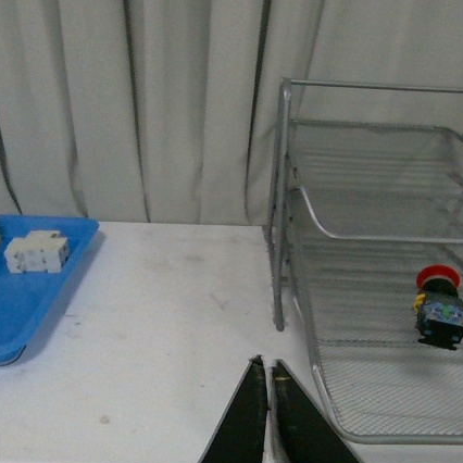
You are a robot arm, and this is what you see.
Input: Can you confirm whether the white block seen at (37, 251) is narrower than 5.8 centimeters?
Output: no
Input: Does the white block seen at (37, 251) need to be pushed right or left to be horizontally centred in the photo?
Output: right
